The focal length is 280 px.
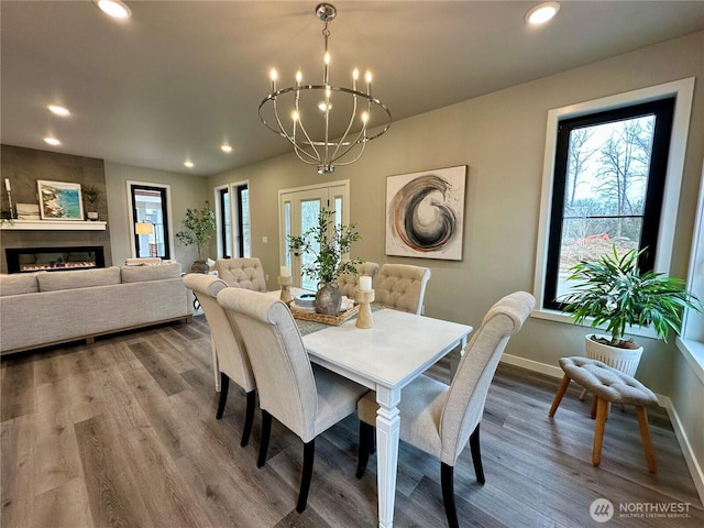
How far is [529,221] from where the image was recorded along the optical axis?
2598mm

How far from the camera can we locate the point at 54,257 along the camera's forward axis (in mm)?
5184

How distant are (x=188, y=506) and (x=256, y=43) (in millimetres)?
2836

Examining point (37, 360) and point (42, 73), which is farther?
point (37, 360)

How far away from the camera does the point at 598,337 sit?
87.0 inches

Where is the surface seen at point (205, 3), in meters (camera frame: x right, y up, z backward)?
(-0.86, 1.53, -1.67)

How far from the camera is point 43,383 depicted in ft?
8.05

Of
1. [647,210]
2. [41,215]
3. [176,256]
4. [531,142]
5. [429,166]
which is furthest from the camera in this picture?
[176,256]

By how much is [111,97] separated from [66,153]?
3479mm

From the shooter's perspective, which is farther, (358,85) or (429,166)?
(429,166)

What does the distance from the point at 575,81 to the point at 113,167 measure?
7.47 meters

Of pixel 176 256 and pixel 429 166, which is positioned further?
pixel 176 256

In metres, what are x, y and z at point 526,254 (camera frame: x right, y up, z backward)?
(1.62, 0.09, -2.63)

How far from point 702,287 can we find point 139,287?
206 inches

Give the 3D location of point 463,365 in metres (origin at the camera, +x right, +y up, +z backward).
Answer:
(0.44, -0.40, -1.10)

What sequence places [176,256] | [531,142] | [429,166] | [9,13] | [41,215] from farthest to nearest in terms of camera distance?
[176,256] > [41,215] > [429,166] > [531,142] > [9,13]

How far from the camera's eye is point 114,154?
200 inches

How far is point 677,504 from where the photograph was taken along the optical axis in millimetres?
1390

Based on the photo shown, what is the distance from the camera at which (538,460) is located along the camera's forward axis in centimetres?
165

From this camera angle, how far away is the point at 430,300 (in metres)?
3.31

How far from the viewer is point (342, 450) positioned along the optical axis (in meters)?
1.75

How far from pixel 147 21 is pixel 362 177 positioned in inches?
99.0

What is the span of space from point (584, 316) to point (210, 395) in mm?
2976
